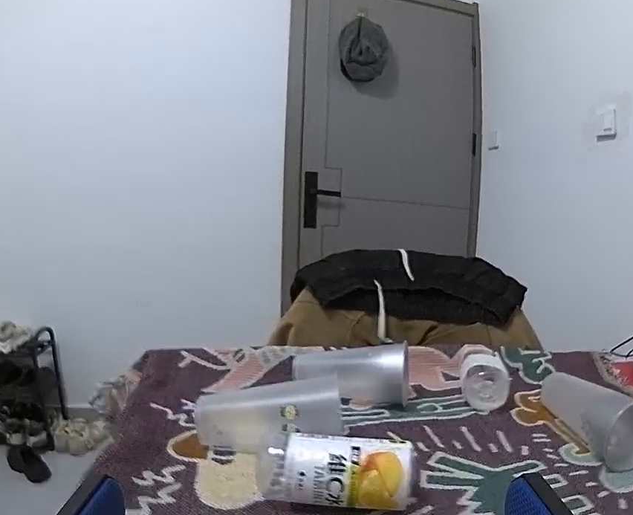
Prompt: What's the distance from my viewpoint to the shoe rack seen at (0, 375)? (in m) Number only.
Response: 1.57

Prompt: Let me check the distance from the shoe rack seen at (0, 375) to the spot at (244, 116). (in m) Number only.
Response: 1.51

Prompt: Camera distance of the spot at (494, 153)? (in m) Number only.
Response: 1.89

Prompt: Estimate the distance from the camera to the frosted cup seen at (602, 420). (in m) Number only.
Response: 0.41

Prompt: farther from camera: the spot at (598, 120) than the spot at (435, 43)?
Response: no

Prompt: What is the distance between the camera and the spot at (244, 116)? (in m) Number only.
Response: 1.84

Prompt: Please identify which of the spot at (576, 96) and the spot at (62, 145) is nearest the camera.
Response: spot at (576, 96)

